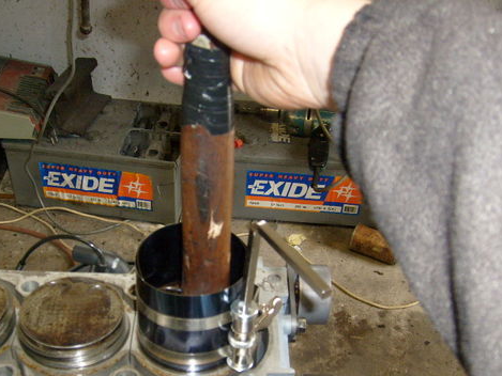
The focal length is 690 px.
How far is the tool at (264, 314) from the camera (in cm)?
46.3
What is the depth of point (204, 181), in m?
0.454
